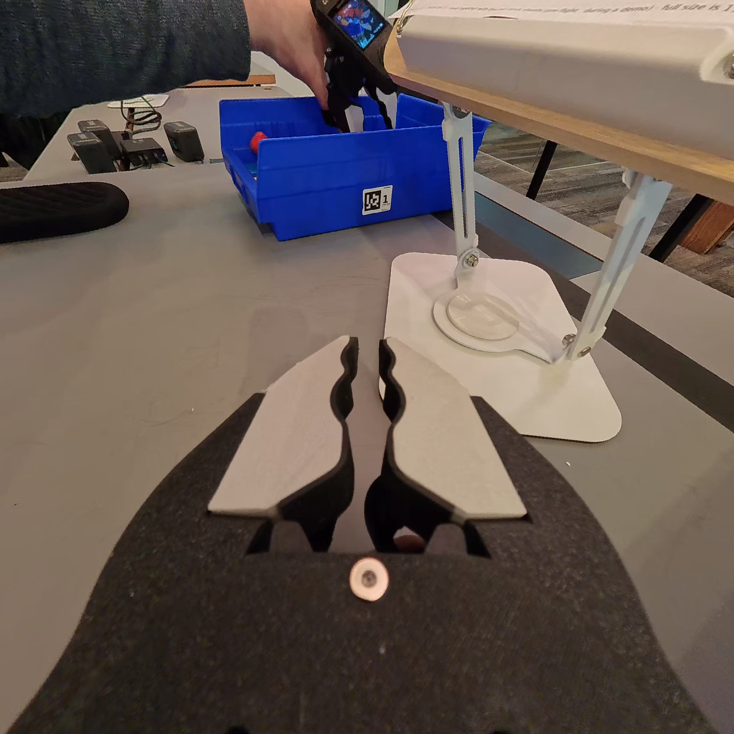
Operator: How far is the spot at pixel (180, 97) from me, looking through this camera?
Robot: It's roughly 117.6 cm from the lens.
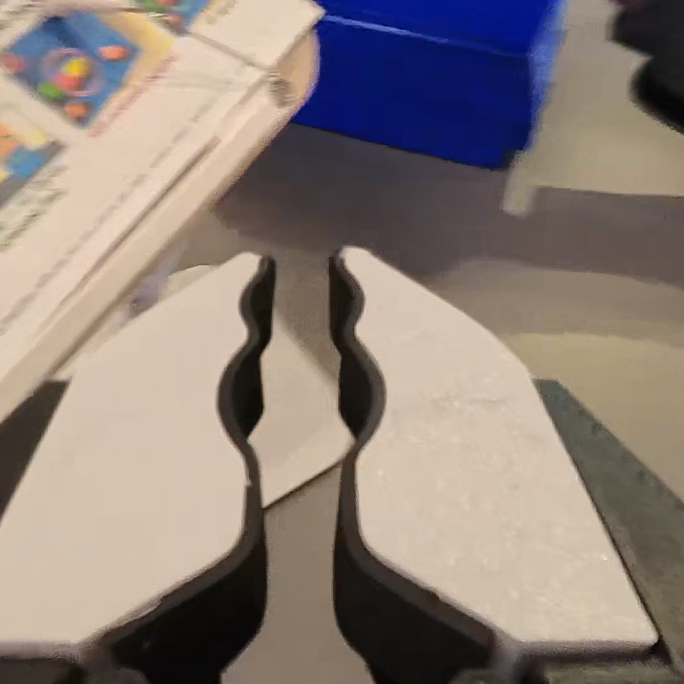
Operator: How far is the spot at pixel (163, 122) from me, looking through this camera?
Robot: It's roughly 25.0 cm from the lens.
